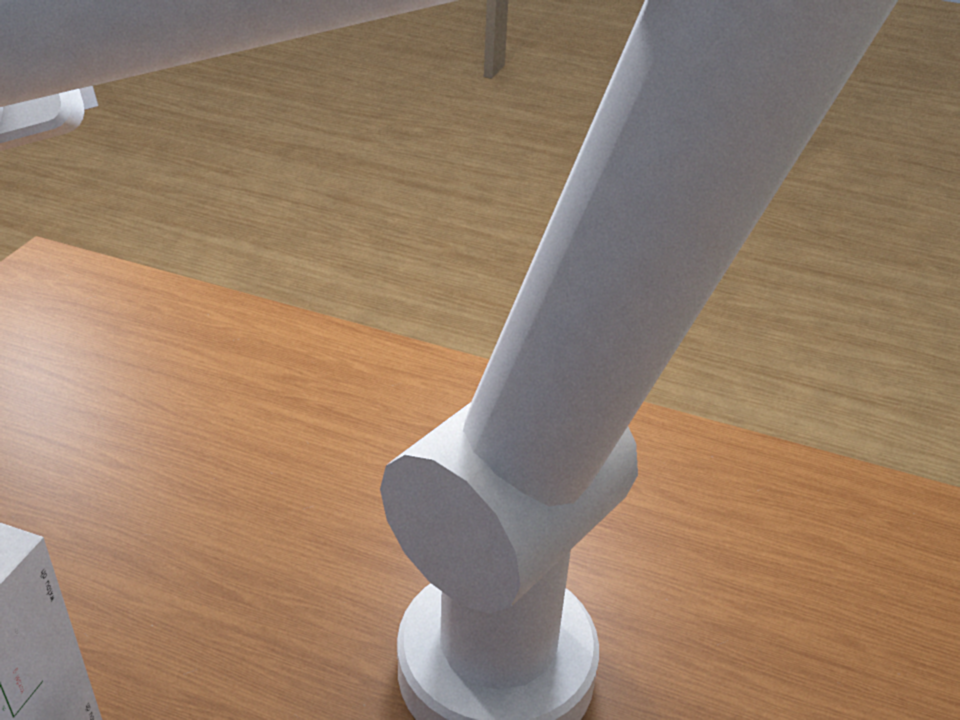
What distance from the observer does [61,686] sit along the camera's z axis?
1.953ft

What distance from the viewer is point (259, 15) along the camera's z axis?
1.323 ft

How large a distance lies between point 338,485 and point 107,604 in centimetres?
18.6

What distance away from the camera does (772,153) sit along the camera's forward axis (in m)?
0.367

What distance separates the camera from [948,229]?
285.0 centimetres

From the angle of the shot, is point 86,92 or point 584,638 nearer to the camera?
point 584,638

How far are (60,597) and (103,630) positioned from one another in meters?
0.144

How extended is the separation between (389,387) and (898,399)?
5.532 feet

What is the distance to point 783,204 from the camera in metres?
2.922

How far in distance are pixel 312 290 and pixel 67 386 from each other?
1.635 m

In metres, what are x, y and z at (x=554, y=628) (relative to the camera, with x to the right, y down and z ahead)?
(0.044, 0.160, 0.633)

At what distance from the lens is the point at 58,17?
1.431 feet

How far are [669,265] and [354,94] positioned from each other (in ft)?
10.181

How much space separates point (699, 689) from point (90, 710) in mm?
377

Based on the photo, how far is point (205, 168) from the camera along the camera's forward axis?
295.8 centimetres

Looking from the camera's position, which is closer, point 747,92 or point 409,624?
point 747,92

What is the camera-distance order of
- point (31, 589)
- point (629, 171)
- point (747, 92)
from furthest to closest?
1. point (31, 589)
2. point (629, 171)
3. point (747, 92)

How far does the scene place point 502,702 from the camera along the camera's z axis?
63.4 centimetres

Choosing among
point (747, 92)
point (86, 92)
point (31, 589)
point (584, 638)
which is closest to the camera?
point (747, 92)

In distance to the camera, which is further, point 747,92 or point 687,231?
point 687,231

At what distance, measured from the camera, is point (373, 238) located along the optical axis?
8.885ft

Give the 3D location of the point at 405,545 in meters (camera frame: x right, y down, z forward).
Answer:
(-0.041, 0.102, 0.586)

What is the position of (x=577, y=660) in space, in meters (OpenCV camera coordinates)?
(0.060, 0.186, 0.659)
